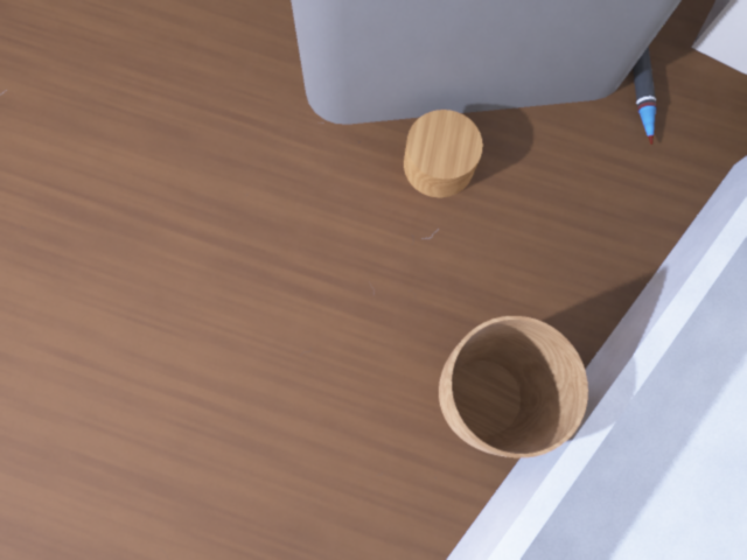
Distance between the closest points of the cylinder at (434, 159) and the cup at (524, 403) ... 73 mm
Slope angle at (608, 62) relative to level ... 90°
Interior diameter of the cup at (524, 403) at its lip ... 45 mm
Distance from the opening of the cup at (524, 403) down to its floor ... 62 mm
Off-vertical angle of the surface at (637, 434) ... 90°
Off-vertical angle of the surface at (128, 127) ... 90°
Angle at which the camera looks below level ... 76°
